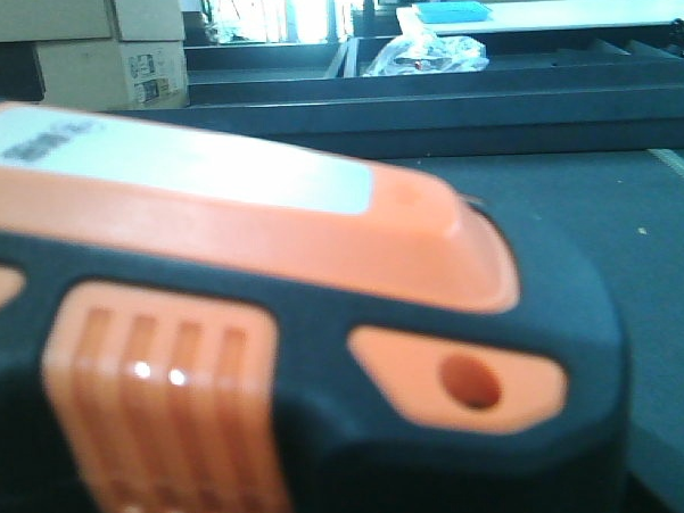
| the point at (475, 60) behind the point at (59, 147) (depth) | 130.5 cm |
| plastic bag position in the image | (426, 54) |
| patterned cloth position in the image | Can't see any patterned cloth |
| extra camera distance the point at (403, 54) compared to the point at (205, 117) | 69.2 cm |
